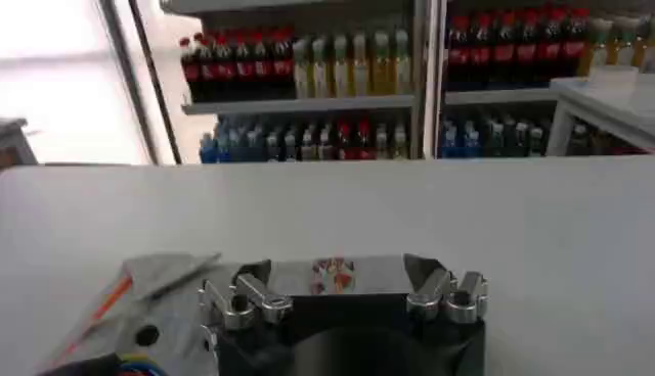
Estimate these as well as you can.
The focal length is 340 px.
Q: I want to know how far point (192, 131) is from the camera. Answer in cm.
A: 205.8 cm
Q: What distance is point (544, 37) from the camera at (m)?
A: 1.073 m
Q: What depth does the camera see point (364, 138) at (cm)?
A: 127.2 cm
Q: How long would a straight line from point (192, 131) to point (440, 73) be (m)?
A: 1.560 m
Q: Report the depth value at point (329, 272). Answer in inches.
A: 12.2 in
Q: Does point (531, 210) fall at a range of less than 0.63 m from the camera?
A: yes
